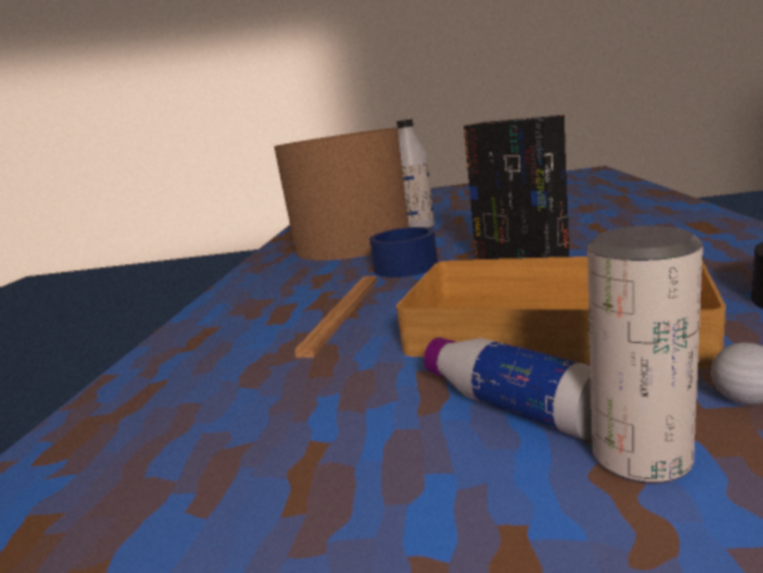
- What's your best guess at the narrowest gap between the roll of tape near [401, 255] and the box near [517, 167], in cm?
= 5.4
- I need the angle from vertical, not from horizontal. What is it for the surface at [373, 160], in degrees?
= 0
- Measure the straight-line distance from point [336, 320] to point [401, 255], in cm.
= 17.4
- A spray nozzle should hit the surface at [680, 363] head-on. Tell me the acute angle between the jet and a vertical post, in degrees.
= 90
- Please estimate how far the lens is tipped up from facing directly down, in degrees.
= 72
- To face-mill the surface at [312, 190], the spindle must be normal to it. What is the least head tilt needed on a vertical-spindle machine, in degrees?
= 89
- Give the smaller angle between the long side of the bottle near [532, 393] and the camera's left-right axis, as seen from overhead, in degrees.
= 48
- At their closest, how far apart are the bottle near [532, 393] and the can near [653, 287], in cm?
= 0.4
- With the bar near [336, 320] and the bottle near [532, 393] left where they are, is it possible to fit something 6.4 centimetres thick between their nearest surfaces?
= Yes.
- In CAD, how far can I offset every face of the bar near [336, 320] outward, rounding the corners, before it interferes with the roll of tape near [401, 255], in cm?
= 1.9
